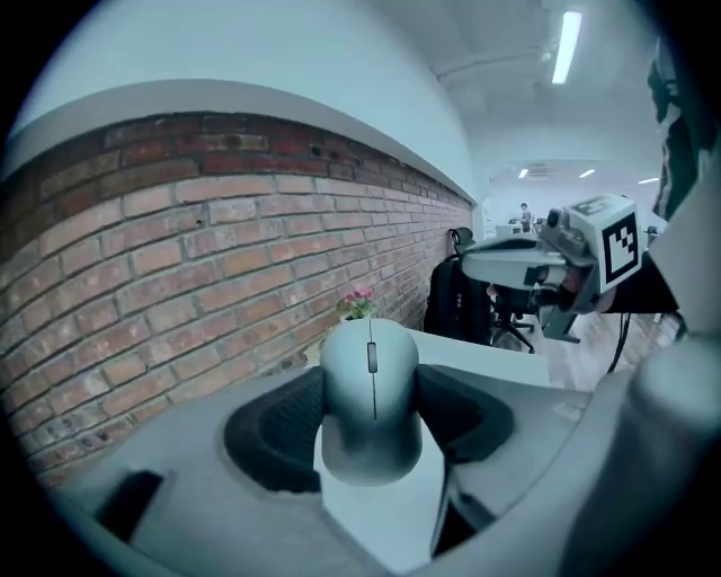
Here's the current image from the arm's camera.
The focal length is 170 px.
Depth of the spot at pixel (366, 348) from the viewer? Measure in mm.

Close to 88mm.

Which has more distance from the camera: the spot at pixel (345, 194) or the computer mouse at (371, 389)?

My answer is the spot at pixel (345, 194).

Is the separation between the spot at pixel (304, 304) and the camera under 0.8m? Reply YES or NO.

YES

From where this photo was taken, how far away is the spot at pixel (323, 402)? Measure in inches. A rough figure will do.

Roughly 3in from the viewpoint.

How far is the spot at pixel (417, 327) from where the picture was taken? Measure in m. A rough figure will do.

Its depth is about 1.07m.

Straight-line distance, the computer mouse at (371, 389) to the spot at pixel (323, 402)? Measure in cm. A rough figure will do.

About 3cm, straight-line.

